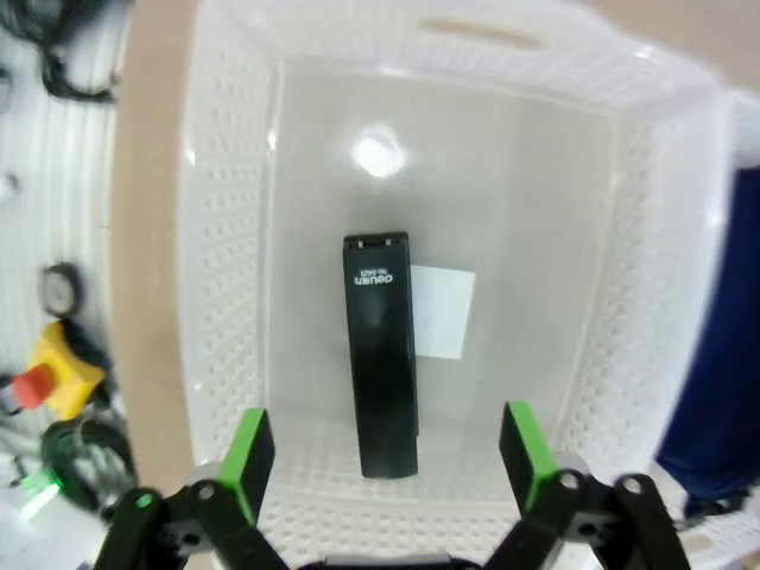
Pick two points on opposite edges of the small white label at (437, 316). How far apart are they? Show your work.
Real span ≈ 4.9 cm
Edges: (433, 356), (443, 269)
Span in pixels = sqrt((443 - 433)^2 + (356 - 269)^2) = 88 px
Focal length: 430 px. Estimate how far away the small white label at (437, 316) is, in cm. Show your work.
Distance = focal length * real span / span in pixels = 430 * 4.9 / 88 = 23.9 cm
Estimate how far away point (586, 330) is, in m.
0.230
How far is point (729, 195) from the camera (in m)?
0.197
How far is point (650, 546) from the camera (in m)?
0.068
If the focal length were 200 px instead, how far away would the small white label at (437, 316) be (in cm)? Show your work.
Distance = focal length * real span / span in pixels = 200 * 4.9 / 88 = 11.1 cm
